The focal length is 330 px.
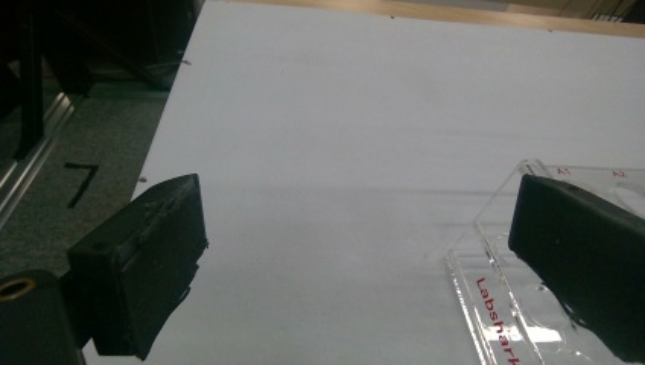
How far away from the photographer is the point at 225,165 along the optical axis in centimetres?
19.8

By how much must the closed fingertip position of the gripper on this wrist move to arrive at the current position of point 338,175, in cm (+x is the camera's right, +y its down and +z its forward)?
(0.0, -0.6, 9.2)

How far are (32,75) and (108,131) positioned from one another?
0.820 feet

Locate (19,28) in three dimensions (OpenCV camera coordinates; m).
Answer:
(-0.870, -0.444, 0.944)

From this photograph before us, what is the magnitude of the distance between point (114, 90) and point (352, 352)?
148.3 cm

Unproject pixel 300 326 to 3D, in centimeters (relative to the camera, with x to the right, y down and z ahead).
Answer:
(-1.0, 6.3, 14.4)

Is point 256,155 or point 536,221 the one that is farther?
point 256,155

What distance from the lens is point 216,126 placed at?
219mm

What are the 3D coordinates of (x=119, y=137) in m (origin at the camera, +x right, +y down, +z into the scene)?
(-0.698, -0.156, 1.130)

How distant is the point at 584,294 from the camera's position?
0.238 feet

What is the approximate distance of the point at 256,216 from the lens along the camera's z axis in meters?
0.18

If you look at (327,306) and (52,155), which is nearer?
(327,306)

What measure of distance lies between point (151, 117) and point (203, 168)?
1185mm

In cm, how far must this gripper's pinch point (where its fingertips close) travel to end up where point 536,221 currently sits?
5.3

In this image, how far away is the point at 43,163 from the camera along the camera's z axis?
102.1cm

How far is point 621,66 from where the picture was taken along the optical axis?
0.36 meters

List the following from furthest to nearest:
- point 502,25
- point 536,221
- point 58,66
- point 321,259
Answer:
1. point 58,66
2. point 502,25
3. point 321,259
4. point 536,221

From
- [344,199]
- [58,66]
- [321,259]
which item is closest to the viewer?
[321,259]

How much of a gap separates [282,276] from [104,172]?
109.4cm

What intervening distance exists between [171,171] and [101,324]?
0.14m

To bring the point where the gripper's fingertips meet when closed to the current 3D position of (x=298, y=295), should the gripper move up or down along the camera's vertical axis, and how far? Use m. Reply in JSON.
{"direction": "down", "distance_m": 0.050}

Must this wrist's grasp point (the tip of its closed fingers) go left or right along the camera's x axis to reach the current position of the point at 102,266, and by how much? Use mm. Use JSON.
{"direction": "left", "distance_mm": 47}

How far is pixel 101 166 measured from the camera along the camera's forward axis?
1.04 m

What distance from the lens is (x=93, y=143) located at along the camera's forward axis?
109.9 cm

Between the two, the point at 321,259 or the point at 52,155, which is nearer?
the point at 321,259

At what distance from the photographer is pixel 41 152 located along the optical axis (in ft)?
3.44

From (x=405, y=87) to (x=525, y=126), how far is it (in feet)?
0.33
